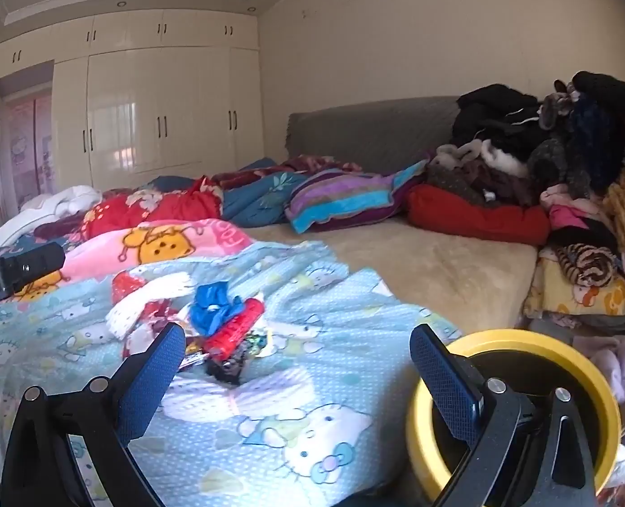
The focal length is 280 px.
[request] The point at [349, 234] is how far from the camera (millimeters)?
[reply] approximately 840 millimeters
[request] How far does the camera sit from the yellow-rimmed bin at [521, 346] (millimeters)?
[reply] approximately 270 millimeters
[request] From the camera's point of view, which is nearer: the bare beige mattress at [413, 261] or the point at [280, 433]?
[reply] the point at [280, 433]
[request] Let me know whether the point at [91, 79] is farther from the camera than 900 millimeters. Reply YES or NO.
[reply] YES
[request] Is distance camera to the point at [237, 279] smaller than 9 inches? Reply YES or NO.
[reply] NO
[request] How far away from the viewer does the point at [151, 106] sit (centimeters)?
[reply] approximately 212.2 centimeters
